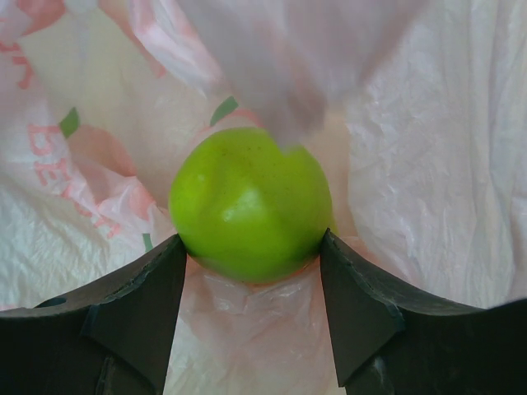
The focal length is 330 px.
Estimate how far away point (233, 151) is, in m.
0.123
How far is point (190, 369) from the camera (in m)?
0.149
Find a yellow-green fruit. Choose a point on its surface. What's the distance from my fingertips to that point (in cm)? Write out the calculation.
Where the fingertips would meet: pixel (253, 242), depth: about 14.9 cm
Yellow-green fruit: pixel (251, 213), depth: about 11.7 cm
Ahead = object depth - fingertip depth = 11.7 - 14.9 = -3.2 cm
Right of the fingertips: about 0.0 cm
Down from the fingertips: about -1.4 cm
Total distance = sqrt(ahead^2 + right^2 + down^2) = sqrt((-3.2)^2 + 0.0^2 + (-1.4)^2) = 3.5 cm
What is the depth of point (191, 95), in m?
0.168
